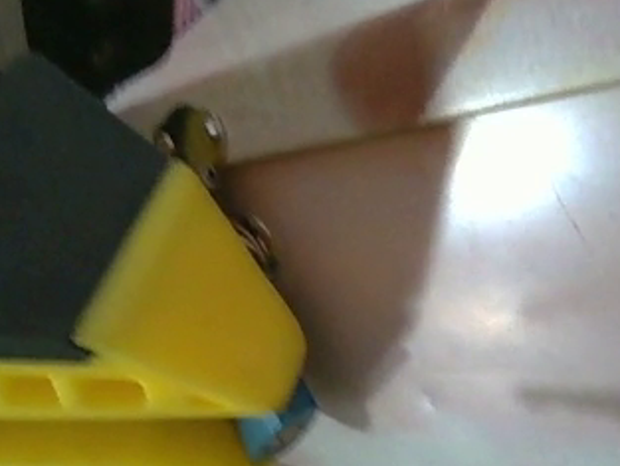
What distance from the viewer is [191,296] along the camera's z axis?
0.374ft

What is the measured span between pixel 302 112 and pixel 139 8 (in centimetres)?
8.6

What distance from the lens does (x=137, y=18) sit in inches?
7.33

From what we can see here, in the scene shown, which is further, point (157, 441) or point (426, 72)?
point (157, 441)

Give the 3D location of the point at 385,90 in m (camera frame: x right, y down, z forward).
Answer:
(0.010, -0.018, 0.104)

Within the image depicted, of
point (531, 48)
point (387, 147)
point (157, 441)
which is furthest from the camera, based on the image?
point (157, 441)

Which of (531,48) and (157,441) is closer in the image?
(531,48)

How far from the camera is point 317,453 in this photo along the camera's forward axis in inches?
6.33

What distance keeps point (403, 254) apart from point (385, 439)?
42mm

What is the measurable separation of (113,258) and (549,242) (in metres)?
0.059

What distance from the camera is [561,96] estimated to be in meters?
0.089

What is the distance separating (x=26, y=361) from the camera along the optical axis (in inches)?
4.00

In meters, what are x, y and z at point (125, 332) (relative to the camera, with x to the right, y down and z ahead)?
(-0.025, 0.014, 0.104)

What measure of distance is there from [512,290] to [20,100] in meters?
0.079

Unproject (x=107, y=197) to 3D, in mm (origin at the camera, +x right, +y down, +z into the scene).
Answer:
(-30, -5, 114)

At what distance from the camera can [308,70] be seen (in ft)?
0.369

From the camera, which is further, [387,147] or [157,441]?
[157,441]

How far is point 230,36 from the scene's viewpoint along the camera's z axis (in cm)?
67.6

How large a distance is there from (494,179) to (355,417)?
0.199ft

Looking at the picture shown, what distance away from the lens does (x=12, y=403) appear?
4.36 inches

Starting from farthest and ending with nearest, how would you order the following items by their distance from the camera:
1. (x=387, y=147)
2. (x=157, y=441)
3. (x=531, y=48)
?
(x=157, y=441), (x=387, y=147), (x=531, y=48)

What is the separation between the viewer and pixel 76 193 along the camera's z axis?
4.47 inches

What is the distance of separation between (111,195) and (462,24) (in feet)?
0.179
